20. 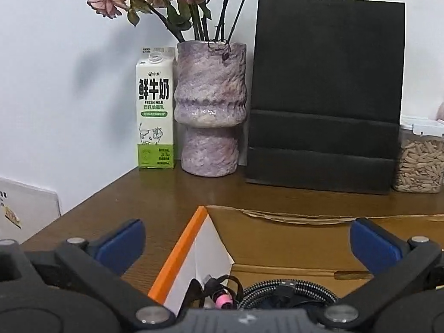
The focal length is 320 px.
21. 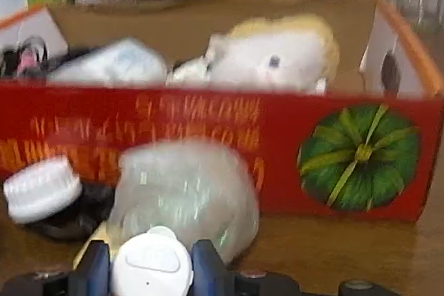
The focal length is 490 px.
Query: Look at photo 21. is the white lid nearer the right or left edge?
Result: Left.
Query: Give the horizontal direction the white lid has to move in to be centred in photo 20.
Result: Left.
